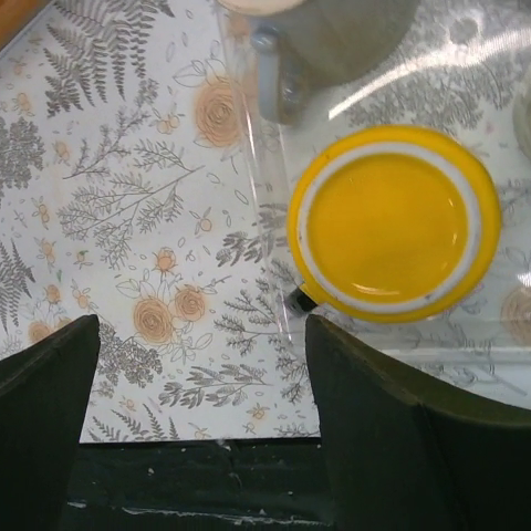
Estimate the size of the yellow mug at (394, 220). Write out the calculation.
Physical span ≈ 7.9 cm
Edge pixels: (393, 322), (395, 125)
Span in the image = √((395 − 393)² + (322 − 125)²) = 197 px
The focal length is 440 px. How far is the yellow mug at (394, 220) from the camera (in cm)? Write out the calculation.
Depth = focal length × physical span / span in the image = 440 × 7.9 / 197 = 17.6 cm
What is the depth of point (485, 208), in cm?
15.6
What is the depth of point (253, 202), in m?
0.291
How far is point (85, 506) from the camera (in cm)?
46.8
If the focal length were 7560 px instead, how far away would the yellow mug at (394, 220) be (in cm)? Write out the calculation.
Depth = focal length × physical span / span in the image = 7560 × 7.9 / 197 = 303.2 cm
